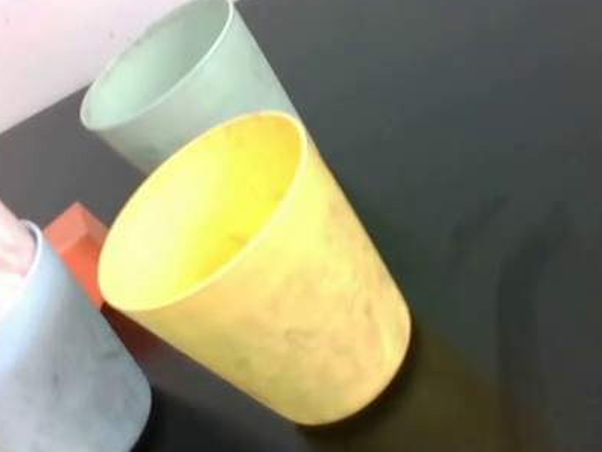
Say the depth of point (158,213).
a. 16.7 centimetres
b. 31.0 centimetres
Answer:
b.
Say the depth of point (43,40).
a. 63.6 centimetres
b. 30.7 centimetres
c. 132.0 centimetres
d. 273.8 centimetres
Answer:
a.
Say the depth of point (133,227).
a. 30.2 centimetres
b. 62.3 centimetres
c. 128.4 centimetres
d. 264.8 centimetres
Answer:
a.
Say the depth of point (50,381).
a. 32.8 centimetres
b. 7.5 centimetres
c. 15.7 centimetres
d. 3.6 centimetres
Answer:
a.
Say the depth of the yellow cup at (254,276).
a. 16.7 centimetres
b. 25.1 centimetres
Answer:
b.
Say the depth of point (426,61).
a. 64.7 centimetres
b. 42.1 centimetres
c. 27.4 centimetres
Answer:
b.
